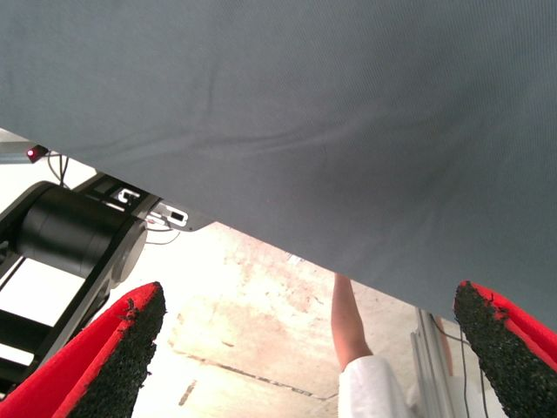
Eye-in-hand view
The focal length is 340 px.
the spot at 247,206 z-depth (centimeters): 24.1
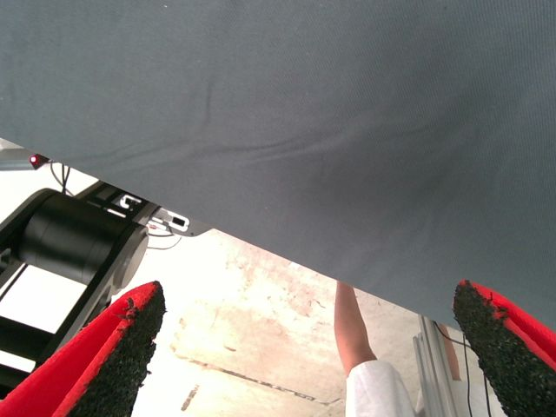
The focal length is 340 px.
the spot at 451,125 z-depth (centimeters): 18.3
